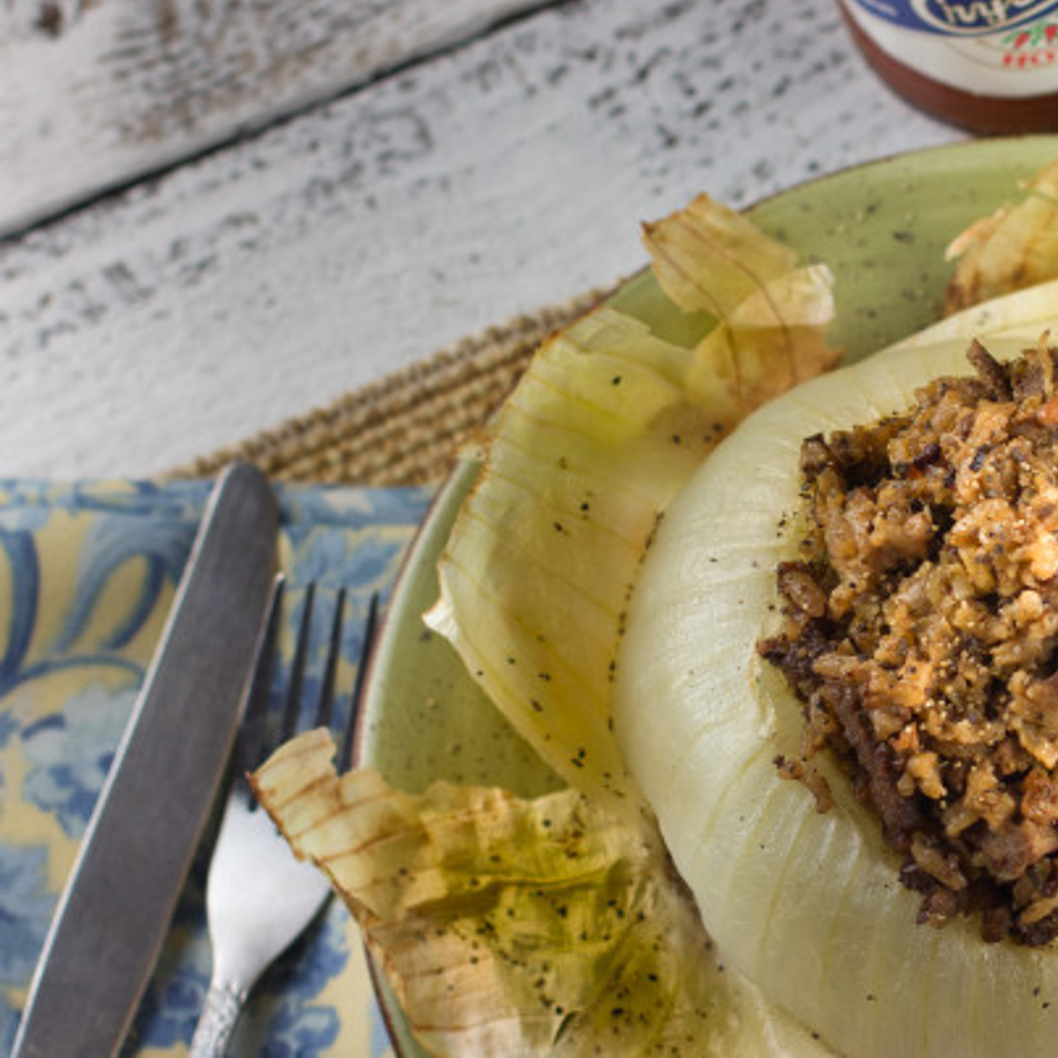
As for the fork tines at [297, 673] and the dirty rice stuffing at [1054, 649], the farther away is the fork tines.
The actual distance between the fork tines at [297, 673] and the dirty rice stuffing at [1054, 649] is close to 145 mm.
